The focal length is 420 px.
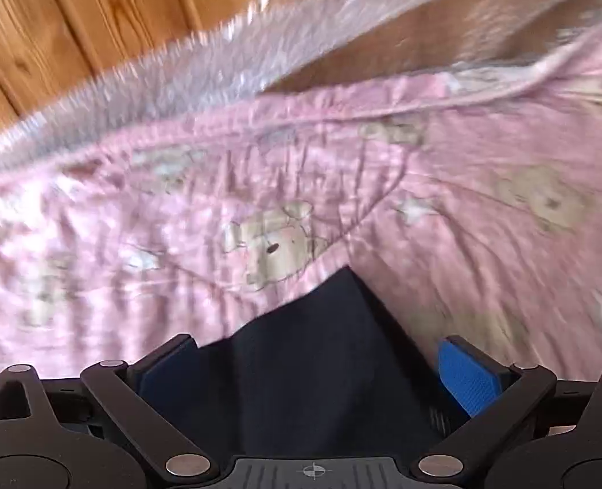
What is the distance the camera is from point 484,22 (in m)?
0.253

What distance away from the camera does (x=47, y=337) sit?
10.16 inches

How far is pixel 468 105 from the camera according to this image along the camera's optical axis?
0.291 m

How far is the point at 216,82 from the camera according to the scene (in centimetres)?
29.1

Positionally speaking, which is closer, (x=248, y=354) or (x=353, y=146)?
(x=248, y=354)

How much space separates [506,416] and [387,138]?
24.5cm

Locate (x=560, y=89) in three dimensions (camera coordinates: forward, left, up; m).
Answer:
(0.271, -0.195, 0.119)

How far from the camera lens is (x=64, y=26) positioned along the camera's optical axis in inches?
10.22

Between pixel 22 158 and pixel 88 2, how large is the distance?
0.521 feet

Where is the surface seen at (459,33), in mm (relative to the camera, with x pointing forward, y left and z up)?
(261, -108, 147)

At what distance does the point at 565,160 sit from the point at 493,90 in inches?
3.00

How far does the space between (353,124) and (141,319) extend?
19.3 cm

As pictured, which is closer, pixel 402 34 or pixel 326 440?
pixel 326 440

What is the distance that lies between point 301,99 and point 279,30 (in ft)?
0.180

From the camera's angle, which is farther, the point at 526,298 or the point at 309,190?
the point at 309,190

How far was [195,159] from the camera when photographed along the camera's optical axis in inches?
12.06

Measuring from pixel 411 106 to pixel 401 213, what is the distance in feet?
0.304

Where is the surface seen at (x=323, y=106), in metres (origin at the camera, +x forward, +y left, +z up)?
(0.303, -0.016, 0.100)

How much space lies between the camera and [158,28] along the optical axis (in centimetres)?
27.2

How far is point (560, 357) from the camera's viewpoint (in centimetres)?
18.4

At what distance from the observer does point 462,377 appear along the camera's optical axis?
0.361 feet
